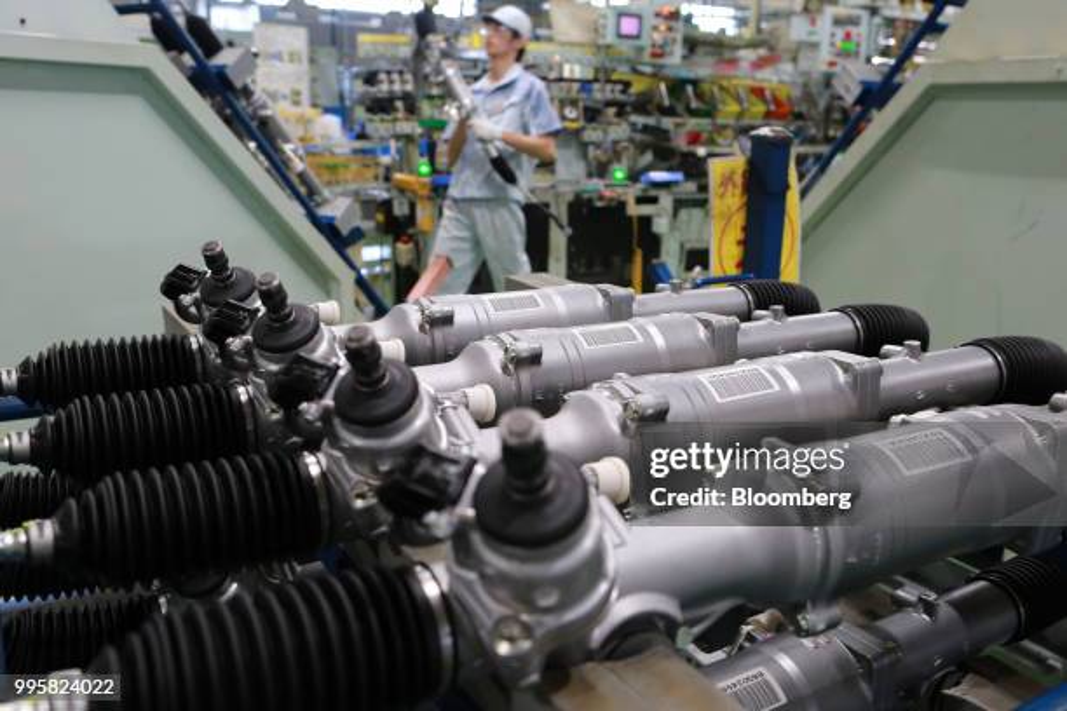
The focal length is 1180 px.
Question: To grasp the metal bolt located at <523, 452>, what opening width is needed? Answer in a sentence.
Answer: A grasp on the metal bolt located at <523, 452> requires a jaw opening of about 2.2 centimeters.

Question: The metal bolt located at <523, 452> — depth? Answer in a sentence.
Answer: Measured from the camera, the metal bolt located at <523, 452> is 59.1 centimeters away.

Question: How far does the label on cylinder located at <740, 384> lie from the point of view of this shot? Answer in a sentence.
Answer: From where the picture was taken, the label on cylinder located at <740, 384> is about 90.0 centimeters away.

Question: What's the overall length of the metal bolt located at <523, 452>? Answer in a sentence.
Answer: The length of the metal bolt located at <523, 452> is about 4.4 centimeters.

